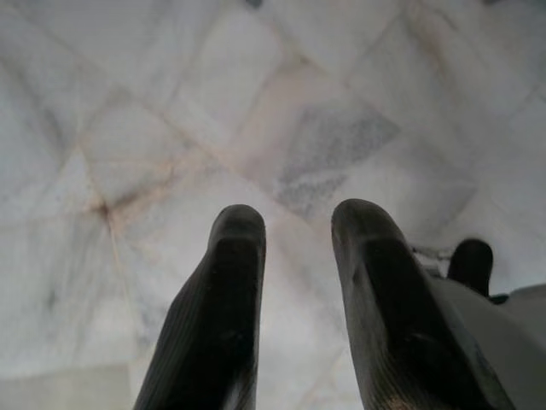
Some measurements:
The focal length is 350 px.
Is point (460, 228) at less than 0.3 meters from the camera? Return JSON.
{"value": false}
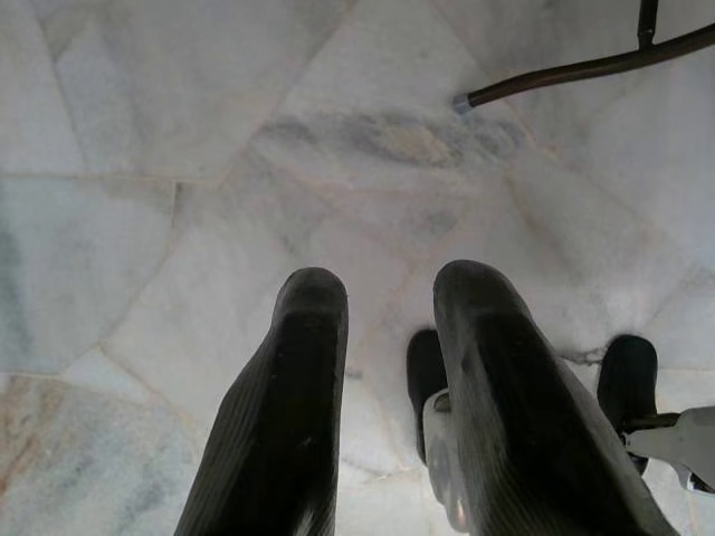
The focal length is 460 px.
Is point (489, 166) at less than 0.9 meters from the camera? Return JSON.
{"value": true}
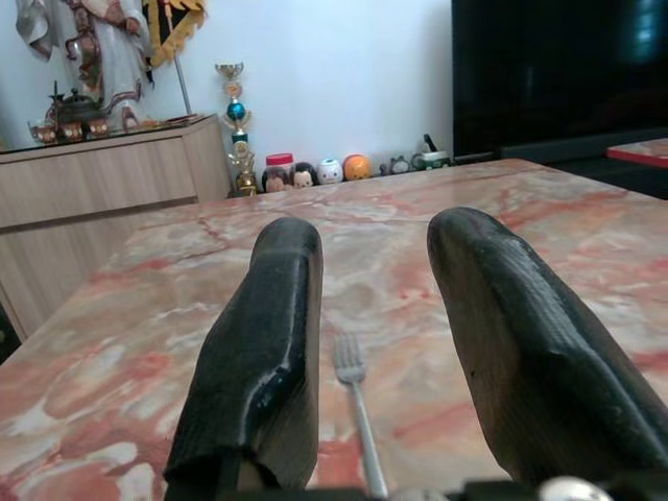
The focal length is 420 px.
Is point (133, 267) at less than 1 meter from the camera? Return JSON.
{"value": true}
